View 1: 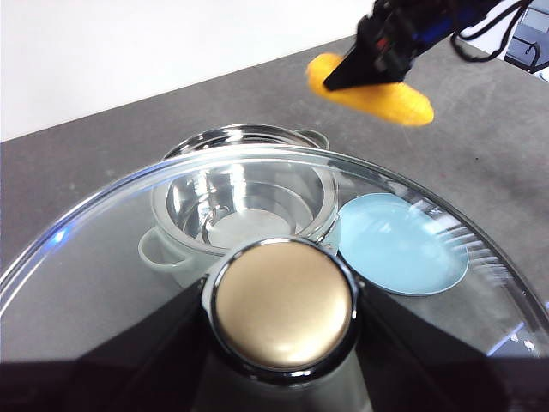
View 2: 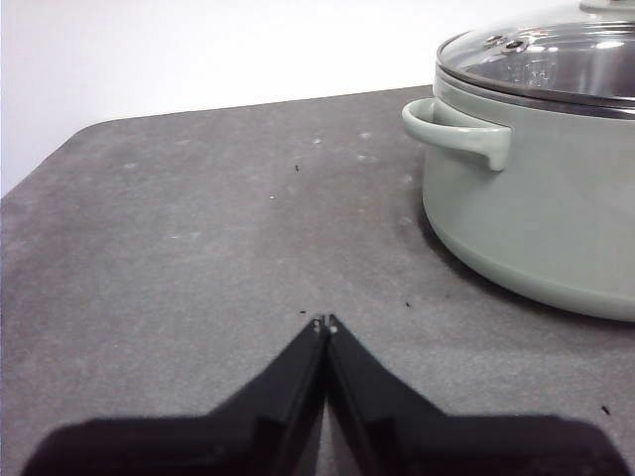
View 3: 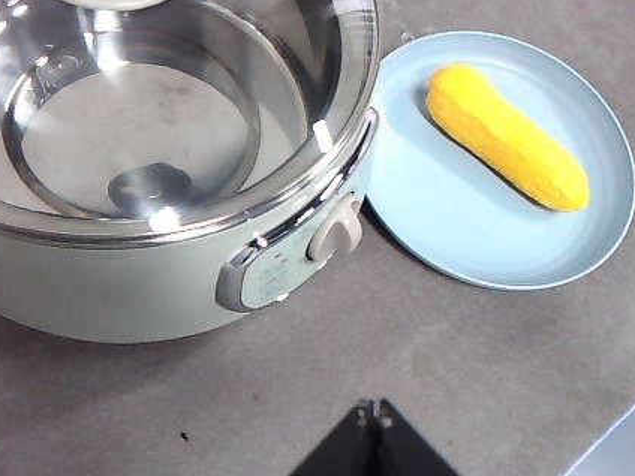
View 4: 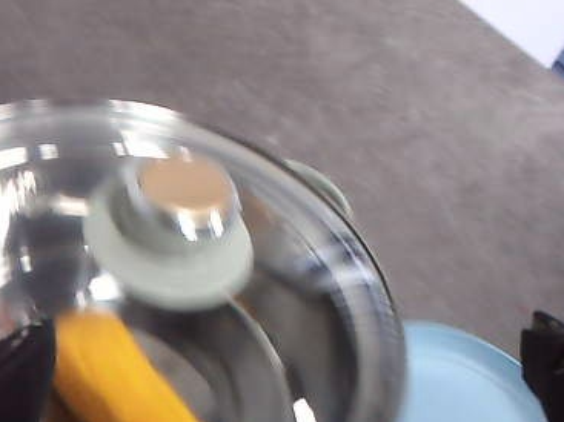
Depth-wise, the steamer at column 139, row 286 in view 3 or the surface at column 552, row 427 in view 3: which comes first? the steamer at column 139, row 286 in view 3
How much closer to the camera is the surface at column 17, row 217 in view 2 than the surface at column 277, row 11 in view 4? 37.9 centimeters
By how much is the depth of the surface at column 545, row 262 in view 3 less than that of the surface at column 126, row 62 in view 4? 23.3 centimeters
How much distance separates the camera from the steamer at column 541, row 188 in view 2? about 23.8 centimeters
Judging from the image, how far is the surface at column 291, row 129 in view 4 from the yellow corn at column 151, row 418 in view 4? about 40.7 centimeters
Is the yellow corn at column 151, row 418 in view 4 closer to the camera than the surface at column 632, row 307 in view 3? yes
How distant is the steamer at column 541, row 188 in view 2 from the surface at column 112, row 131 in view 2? about 66.3 centimeters
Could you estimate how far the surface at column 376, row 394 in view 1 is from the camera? about 10.3 centimeters
